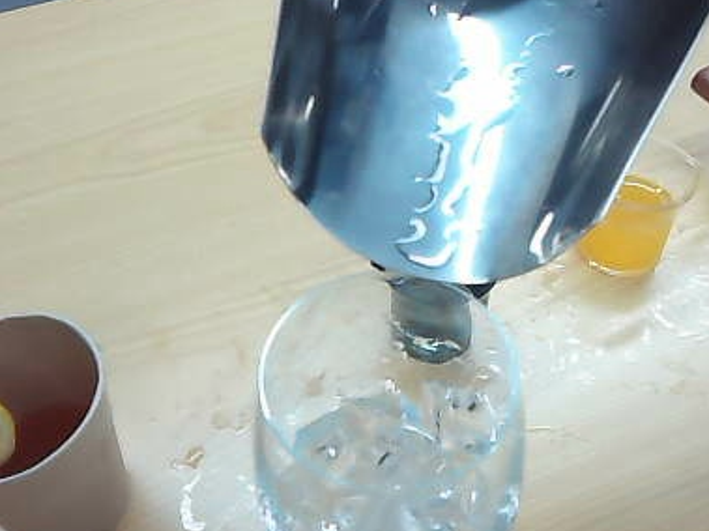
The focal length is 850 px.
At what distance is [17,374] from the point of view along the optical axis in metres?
0.377

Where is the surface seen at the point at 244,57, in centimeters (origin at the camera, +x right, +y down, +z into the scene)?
(-8.1, -15.3, 62.5)

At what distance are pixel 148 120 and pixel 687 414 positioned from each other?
0.386 m

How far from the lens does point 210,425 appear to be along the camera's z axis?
430 mm

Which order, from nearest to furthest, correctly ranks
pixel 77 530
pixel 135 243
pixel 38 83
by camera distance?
pixel 77 530, pixel 135 243, pixel 38 83

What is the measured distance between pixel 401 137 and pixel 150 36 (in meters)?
0.478

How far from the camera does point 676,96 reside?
1.912 ft

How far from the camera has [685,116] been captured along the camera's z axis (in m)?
0.569

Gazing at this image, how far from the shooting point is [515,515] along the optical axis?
0.386 m

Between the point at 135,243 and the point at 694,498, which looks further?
the point at 135,243

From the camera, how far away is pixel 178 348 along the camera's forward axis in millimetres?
461

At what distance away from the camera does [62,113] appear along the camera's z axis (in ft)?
1.934

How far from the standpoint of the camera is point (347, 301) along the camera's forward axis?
0.229m

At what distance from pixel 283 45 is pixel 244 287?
277 millimetres

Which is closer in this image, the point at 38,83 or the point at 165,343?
the point at 165,343

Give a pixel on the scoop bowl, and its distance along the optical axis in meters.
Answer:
[498, 21], 0.218 meters

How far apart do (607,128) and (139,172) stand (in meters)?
0.392

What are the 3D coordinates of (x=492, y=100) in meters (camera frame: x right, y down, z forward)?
(0.036, -0.043, 0.216)
